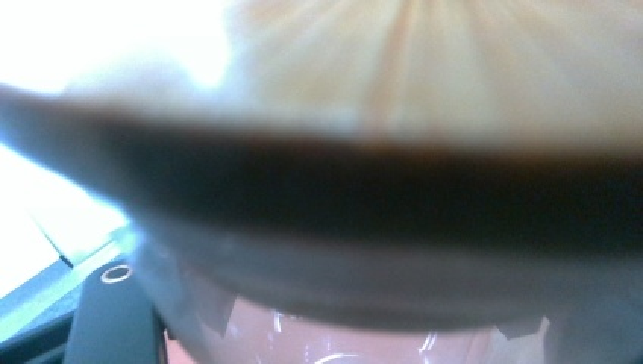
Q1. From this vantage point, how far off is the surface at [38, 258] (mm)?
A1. 1341 mm from the camera.

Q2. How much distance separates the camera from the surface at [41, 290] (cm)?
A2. Looks like 128.0 cm.

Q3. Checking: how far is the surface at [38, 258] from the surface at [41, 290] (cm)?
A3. It comes to 14.2 cm.

